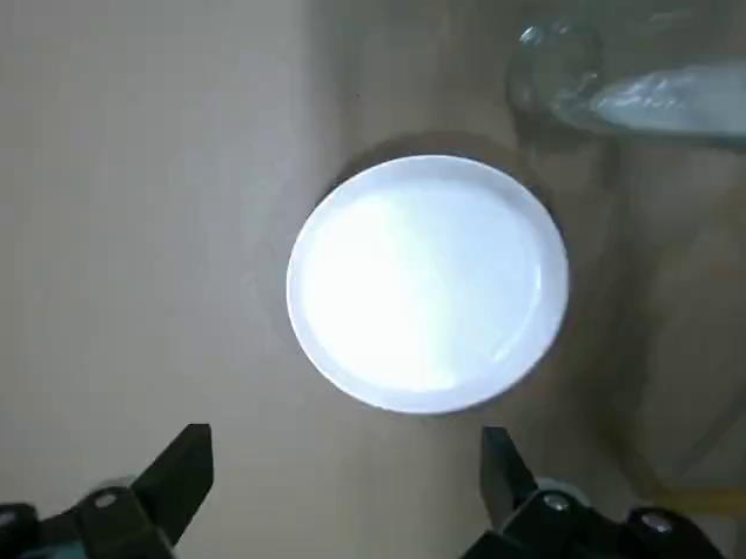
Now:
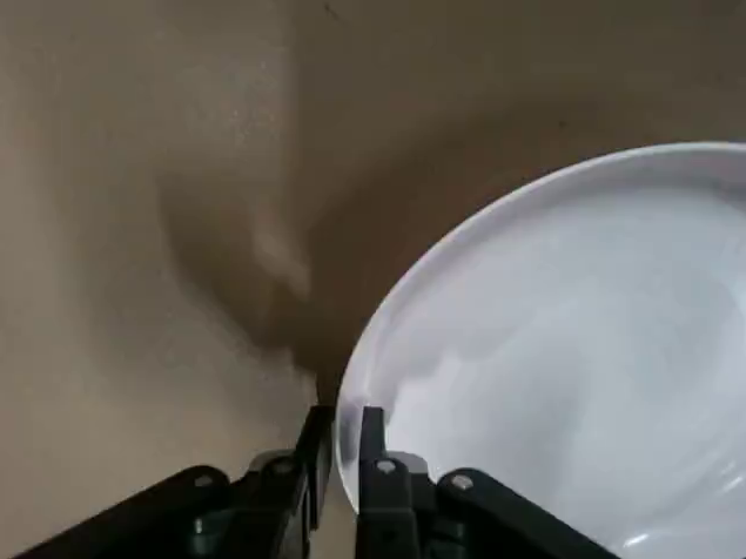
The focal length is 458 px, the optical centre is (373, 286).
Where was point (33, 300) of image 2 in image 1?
[153, 238]
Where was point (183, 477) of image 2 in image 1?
on the gripper
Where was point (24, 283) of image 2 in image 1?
[149, 230]
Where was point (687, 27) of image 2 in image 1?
[424, 111]
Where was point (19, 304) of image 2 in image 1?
[147, 240]
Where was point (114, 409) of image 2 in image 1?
[185, 295]
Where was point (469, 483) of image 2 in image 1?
on the gripper
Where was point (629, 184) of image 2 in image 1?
[411, 177]
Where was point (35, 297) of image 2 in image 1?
[154, 237]
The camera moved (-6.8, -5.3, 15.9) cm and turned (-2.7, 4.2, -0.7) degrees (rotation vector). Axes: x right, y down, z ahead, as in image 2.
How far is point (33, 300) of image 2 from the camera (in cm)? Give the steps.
In image 1: (153, 238)
Lens distortion: small
Without the rotation = (153, 238) rotated by (2.7, -4.2, 0.7) degrees = (109, 211)
Shift in y = 211 − 300 = -89 px
Pixels from centre = 211 − 286 = -75 px
Depth = (focal length × move down − pixels from centre × move ahead) ÷ shift = (458 × (-5.3) − (-75) × 15.9) ÷ (-89) = (-2427.4 − (-1192.5)) ÷ (-89) = -1234.9 ÷ (-89) = 13.9 cm
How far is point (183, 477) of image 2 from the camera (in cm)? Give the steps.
In image 1: it moves with the camera, so can't triangulate
Depth by eye ≈ 10.4 cm
